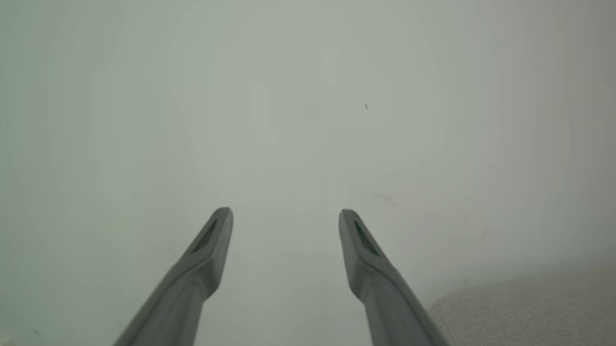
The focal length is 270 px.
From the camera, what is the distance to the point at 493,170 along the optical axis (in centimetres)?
46.3

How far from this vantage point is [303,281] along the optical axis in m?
0.525

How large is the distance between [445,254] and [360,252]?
0.489 metres

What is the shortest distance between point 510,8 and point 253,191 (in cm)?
48.1

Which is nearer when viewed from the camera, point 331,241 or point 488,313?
point 488,313

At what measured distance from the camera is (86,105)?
48.1 centimetres

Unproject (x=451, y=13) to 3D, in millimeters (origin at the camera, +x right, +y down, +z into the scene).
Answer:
(207, -231, 424)

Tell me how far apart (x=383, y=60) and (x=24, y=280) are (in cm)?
91.5

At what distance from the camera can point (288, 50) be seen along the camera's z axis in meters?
0.447

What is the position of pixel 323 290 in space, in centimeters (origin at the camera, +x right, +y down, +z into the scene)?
(3.1, 23.6, 52.6)

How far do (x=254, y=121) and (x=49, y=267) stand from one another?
23.45 inches

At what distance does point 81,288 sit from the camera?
1.834ft

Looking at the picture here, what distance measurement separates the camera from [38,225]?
53.4 centimetres

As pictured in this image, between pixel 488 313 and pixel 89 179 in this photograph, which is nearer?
pixel 488 313

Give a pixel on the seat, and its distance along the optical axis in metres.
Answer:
(545, 327), 0.275 metres

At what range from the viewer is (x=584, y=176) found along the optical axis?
0.455m

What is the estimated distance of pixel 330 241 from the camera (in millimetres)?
504

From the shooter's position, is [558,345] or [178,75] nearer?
[558,345]
